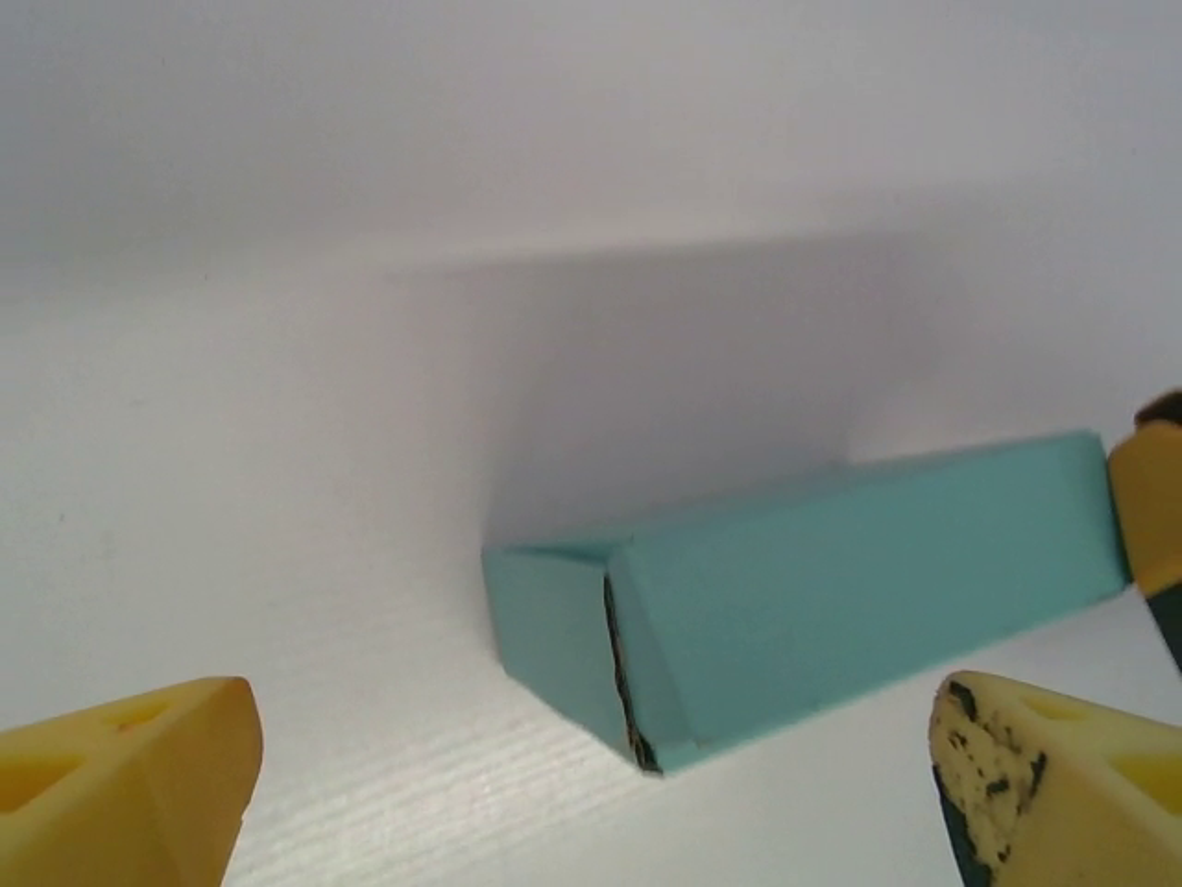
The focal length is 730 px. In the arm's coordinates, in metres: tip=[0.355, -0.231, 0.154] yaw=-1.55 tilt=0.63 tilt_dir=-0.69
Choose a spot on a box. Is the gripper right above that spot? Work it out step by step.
Box: pixel (813, 592)
Where the gripper would land: (402, 560)
Offset right in the picture ≈ 0.068 m
Offset up in the picture ≈ 0.004 m
Picture right, in the arm's axes = (cos(yaw), sin(yaw)) = (cos(-1.55), sin(-1.55)) = (0.021, -1.000)
Picture up, in the arm's axes = (-sin(yaw), cos(yaw)) = (1.000, 0.021)
Move = offset right × picture right + offset up × picture up = 0.068 × (0.021, -1.000) + 0.004 × (1.000, 0.021) = (0.005, -0.068) m
New position = tip + move = (0.355, -0.231) + (0.005, -0.068) = (0.360, -0.299) m
Distance to move = √(0.005² + (-0.068)²) = 0.068 m
Lined up (within 0.02 m)? 0.068 ≥ 0.02, so no
